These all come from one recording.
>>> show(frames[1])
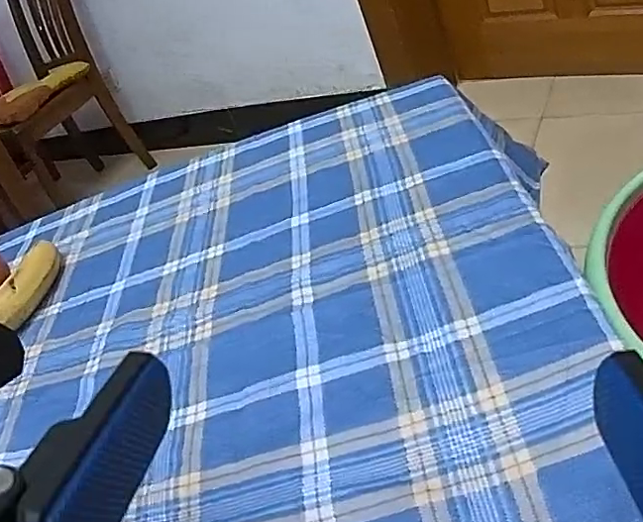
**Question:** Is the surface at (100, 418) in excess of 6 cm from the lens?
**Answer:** Yes

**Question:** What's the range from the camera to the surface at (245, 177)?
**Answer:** 51 cm

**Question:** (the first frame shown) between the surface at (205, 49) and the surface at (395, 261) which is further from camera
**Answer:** The surface at (205, 49)

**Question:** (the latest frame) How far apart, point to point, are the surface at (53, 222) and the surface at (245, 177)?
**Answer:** 23 cm

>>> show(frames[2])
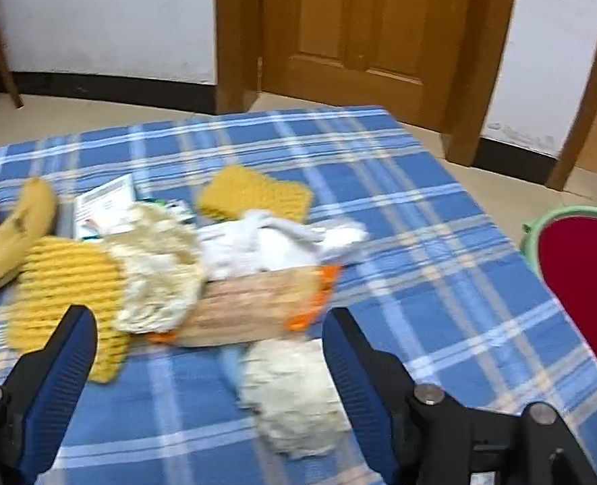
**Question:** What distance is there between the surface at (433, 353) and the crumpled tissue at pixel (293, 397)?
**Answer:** 11 cm

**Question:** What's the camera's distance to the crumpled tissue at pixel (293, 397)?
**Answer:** 18 cm

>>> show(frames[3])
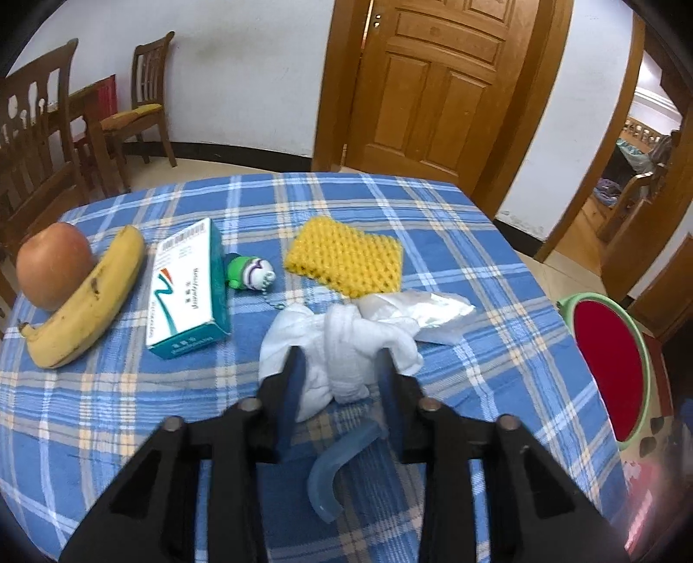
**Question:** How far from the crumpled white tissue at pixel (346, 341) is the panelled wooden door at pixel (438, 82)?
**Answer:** 142 cm

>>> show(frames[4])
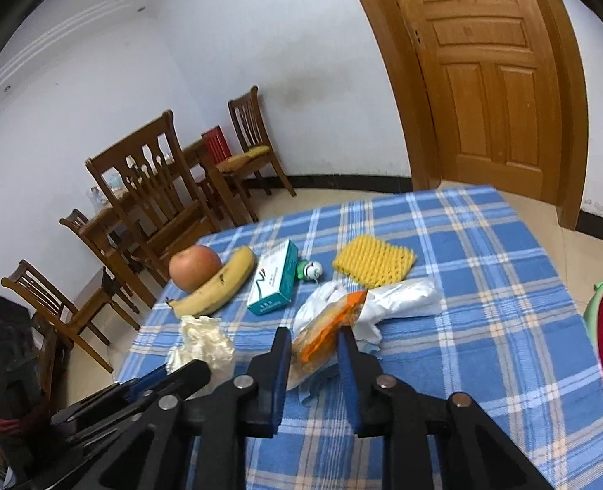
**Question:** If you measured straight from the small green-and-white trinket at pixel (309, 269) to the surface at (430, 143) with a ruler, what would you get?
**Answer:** 134 cm

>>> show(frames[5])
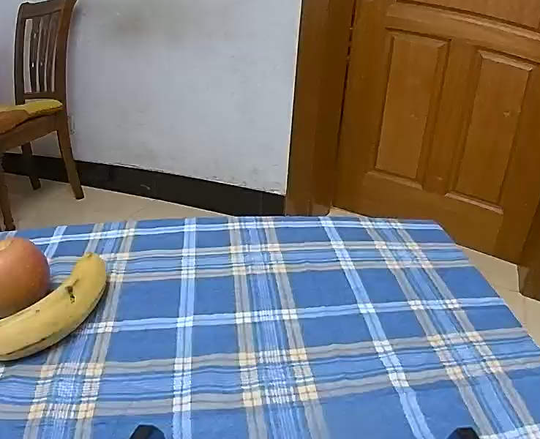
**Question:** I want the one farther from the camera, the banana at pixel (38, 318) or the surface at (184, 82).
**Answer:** The surface at (184, 82)

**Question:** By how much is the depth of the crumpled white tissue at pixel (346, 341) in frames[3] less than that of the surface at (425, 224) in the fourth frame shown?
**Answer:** 18 cm

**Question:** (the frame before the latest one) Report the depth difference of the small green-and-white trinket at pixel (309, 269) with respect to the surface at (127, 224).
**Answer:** -56 cm

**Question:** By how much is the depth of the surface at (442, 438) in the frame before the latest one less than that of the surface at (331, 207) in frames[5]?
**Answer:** 176 cm

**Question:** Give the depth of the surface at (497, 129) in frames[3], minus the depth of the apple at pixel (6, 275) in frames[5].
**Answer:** 70 cm

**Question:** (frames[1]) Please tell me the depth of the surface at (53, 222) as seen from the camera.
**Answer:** 60 cm

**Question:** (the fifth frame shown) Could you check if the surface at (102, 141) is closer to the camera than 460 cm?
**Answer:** Yes

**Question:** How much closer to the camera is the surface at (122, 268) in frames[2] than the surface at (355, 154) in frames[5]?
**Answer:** 149 cm

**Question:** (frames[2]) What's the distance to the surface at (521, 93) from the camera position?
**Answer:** 122 cm

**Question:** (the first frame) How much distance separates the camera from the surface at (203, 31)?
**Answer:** 175 cm

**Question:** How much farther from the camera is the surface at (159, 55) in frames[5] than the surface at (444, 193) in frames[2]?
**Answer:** 123 cm

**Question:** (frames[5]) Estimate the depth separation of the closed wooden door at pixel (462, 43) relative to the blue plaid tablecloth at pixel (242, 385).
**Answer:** 108 cm

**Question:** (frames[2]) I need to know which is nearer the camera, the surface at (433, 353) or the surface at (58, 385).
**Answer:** The surface at (58, 385)

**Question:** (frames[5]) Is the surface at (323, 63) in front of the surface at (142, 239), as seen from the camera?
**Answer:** No

